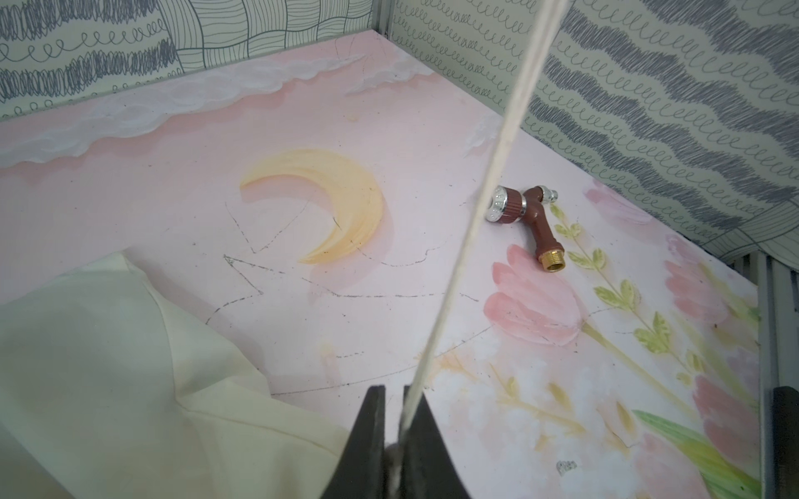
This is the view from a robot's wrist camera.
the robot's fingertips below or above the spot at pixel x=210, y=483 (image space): Above.
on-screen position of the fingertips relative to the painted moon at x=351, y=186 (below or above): Below.
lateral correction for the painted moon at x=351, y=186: Left by 5.0 cm.
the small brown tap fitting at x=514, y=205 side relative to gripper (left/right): Right.
